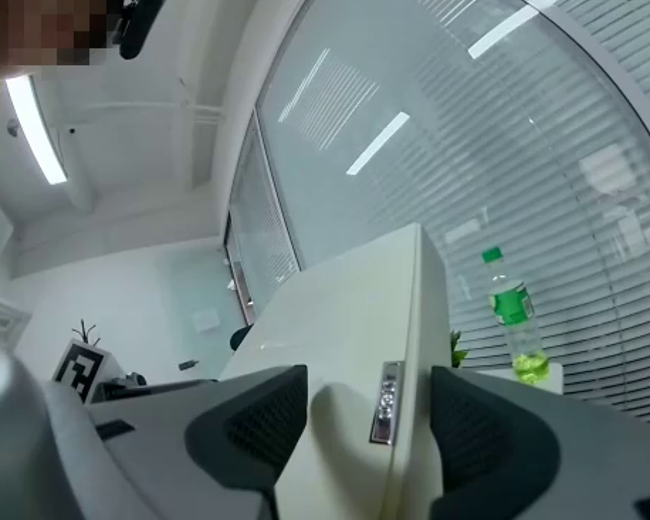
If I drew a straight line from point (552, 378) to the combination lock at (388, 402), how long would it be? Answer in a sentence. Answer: The actual distance between point (552, 378) and the combination lock at (388, 402) is close to 35.8 centimetres.
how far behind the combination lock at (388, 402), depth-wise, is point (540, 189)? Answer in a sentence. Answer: The distance from the camera to point (540, 189) exceeds that to the combination lock at (388, 402) by 15.6 centimetres.
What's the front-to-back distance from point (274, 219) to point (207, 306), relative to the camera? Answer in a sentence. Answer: Seen from the camera, point (207, 306) lies further off than point (274, 219) by about 128.9 centimetres.
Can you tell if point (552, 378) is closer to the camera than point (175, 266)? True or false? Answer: True
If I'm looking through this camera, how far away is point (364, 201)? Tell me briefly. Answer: The range from the camera to point (364, 201) is 58.6 centimetres.
